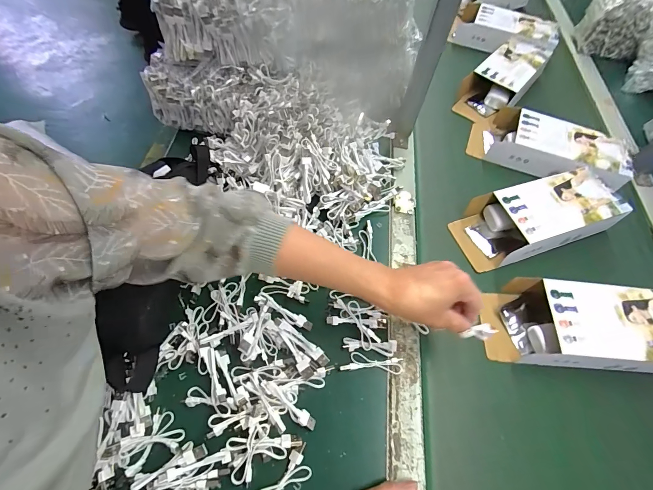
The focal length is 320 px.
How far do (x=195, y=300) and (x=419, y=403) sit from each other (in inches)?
12.44

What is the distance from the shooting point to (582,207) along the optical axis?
18.93 inches

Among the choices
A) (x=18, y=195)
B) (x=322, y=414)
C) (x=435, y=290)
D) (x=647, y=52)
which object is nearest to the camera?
(x=18, y=195)

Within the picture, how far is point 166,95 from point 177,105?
0.065 feet

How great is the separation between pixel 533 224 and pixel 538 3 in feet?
2.577

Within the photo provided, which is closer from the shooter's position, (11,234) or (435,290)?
(11,234)

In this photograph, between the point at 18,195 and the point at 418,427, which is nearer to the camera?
the point at 18,195

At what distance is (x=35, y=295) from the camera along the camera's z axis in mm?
186

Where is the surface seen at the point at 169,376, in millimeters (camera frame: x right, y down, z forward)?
(-190, 159, 385)

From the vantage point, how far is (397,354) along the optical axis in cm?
40.7

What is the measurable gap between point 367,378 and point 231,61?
0.528 metres

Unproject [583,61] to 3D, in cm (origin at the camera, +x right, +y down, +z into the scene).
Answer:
(62.8, -44.9, 77.6)

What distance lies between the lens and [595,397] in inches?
16.55

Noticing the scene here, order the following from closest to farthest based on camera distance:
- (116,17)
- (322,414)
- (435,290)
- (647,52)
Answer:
(435,290) < (322,414) < (647,52) < (116,17)

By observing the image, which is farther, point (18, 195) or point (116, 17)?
point (116, 17)

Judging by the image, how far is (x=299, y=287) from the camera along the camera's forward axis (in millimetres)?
432

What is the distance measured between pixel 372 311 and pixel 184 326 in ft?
0.798

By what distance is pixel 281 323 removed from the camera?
15.76 inches

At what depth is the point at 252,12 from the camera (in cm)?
46.2

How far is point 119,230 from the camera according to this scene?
22.6cm

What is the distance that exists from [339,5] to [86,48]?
6.005 feet

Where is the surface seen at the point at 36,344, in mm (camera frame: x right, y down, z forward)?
(-199, 68, 217)

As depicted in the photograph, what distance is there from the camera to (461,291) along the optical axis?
31.8 centimetres
